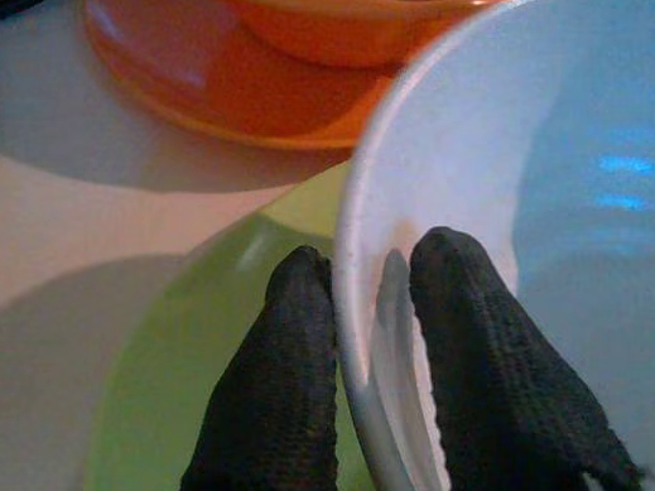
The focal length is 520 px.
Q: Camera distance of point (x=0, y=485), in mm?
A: Roughly 127 millimetres.
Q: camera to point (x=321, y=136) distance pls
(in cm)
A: Roughly 19.1 centimetres.
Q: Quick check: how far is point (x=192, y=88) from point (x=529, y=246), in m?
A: Roughly 0.135 metres.
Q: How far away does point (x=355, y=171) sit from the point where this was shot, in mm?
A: Roughly 89 millimetres.
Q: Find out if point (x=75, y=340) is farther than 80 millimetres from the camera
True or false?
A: True.
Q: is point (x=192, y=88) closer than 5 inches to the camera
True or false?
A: False.
